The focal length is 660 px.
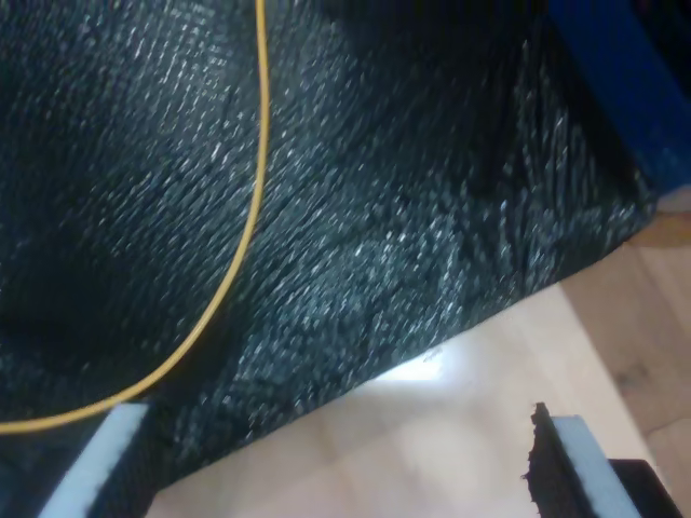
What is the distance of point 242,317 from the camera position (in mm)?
461

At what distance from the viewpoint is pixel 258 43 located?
0.498 metres

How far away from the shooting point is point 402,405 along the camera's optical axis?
0.458m

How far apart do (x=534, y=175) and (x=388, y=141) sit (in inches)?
4.34

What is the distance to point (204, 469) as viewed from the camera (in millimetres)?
449

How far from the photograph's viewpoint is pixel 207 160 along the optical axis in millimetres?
485

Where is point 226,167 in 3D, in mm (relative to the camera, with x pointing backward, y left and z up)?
(-485, 94, 65)

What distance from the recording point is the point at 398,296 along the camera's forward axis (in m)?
0.462

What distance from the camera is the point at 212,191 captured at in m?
0.481

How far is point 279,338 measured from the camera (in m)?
0.458

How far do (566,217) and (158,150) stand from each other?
30.1cm

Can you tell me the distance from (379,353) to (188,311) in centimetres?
13.7

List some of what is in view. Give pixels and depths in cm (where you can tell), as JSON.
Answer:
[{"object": "mat", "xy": [410, 216], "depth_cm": 47.6}, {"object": "cable", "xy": [254, 206]}]

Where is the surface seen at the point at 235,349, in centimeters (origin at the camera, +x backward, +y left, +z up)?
(-45.7, 8.2, -6.4)

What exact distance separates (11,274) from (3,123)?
0.112 meters
